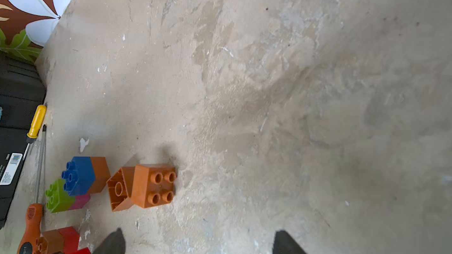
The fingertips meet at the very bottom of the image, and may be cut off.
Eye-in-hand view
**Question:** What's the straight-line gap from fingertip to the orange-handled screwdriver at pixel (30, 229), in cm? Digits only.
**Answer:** 42.5

